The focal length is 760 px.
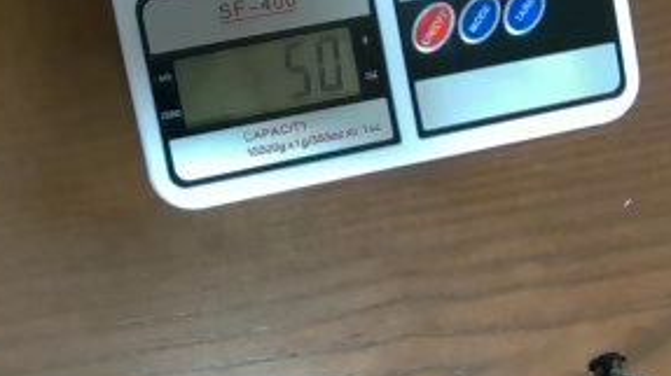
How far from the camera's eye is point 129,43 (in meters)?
0.20

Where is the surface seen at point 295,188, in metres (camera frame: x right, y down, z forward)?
(-0.013, 0.000, 0.232)

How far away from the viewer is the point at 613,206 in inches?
9.92

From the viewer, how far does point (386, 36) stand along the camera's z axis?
221 millimetres

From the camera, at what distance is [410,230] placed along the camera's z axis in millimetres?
239

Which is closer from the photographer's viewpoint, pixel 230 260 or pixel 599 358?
pixel 230 260

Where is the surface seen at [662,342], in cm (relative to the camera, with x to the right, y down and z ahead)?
(10.4, 4.9, 25.4)

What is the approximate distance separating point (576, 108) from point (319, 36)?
8.1 cm

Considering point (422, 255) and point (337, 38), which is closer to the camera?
point (337, 38)

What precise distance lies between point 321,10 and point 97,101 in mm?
72

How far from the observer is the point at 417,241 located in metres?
0.24

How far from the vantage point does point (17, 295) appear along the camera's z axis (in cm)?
21.6

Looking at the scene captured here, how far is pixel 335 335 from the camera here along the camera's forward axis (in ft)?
0.77

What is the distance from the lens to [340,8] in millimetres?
217

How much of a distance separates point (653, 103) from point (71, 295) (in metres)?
0.19

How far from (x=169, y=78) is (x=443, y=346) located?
11.6 cm

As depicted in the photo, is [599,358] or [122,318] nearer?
[122,318]

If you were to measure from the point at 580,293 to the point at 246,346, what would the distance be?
107 mm

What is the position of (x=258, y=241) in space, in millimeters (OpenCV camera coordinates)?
(-24, 16, 230)

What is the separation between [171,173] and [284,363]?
0.220 feet

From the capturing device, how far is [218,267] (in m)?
0.23
